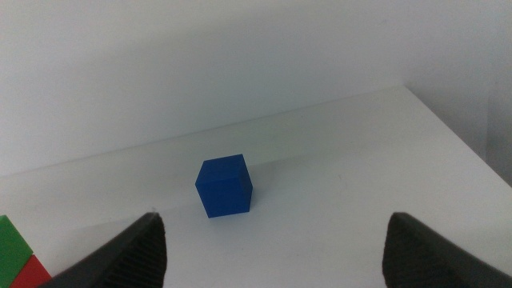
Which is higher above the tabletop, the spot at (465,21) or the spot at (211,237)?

the spot at (465,21)

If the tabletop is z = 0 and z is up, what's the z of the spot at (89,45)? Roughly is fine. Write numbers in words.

nineteen centimetres

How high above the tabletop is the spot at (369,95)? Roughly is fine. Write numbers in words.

zero centimetres

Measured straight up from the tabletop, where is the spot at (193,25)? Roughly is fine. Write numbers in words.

eighteen centimetres

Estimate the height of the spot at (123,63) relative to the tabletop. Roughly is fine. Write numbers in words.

fifteen centimetres

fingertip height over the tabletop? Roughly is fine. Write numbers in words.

eighteen centimetres

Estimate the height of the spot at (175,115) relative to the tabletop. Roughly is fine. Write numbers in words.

four centimetres

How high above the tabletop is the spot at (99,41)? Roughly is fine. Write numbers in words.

nineteen centimetres

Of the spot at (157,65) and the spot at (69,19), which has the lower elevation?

the spot at (157,65)

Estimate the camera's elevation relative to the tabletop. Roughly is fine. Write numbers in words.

twenty-six centimetres

